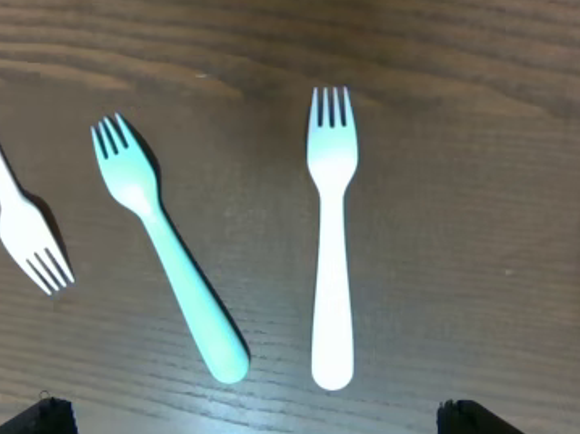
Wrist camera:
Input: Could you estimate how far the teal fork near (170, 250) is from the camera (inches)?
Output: 11.0
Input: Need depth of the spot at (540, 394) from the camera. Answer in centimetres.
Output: 28.3
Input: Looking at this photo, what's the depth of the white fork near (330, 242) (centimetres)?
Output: 28.2
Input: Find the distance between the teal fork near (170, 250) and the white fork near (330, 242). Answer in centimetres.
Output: 8.6
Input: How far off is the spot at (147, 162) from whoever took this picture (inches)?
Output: 10.9
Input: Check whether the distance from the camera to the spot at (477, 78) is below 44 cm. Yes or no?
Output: yes
